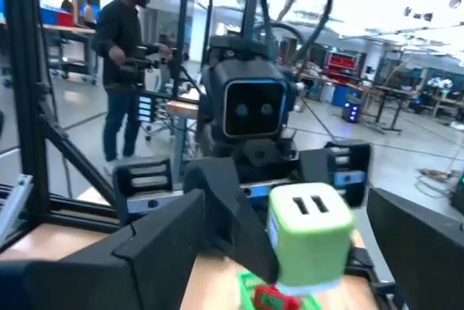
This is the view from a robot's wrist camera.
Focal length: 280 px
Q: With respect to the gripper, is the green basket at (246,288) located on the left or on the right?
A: Left.
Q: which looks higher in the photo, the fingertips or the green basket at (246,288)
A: The fingertips.
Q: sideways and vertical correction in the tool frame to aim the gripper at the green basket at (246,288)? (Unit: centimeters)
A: 4.3cm to the left, 34.2cm down.
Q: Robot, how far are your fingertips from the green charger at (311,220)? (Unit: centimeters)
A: ~1.2cm.
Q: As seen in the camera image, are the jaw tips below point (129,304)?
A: No.
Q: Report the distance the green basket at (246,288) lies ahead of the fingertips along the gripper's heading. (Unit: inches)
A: ~11.2in.
